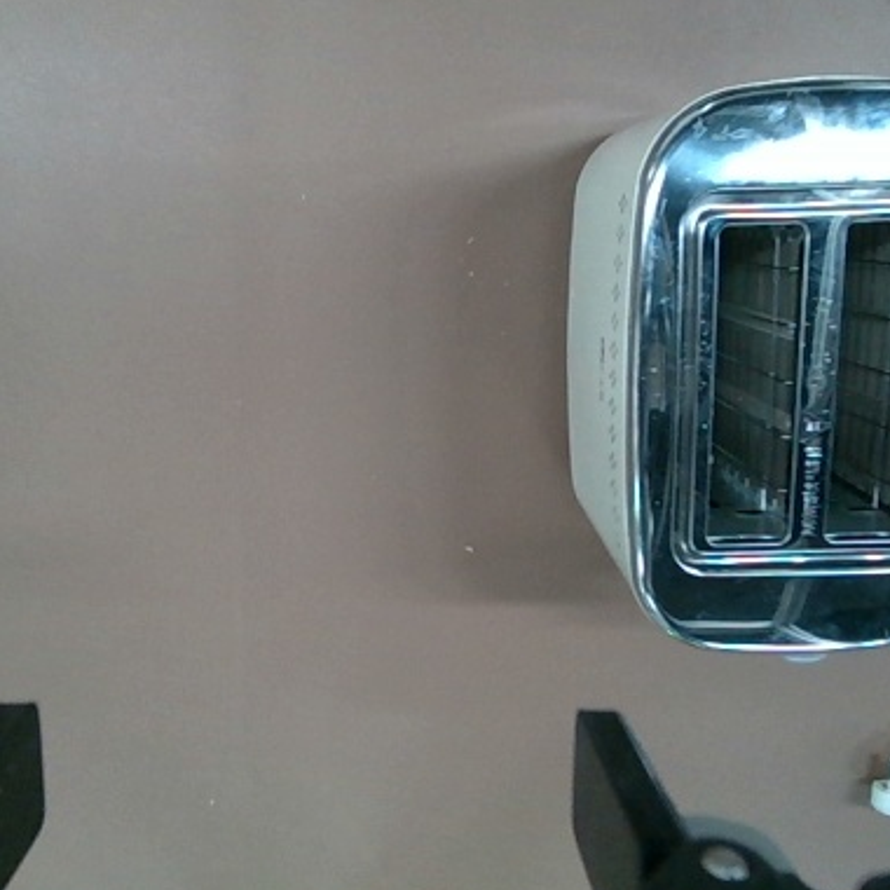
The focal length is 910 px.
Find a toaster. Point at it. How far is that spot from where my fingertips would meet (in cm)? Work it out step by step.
Where the fingertips would meet: pixel (316, 729), depth ≈ 16.4 cm
Toaster: pixel (788, 265), depth ≈ 38.7 cm
Ahead = object depth - fingertip depth = 38.7 - 16.4 = 22.3 cm
Right of the fingertips ≈ 18.7 cm
Down from the fingertips ≈ -11.7 cm
Straight-line distance = √(ahead² + right² + down²) = √(22.3² + 18.7² + (-11.7)²) = 31.4 cm
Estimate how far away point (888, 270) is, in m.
0.401
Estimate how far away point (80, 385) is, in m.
0.579
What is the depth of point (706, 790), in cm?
62.1
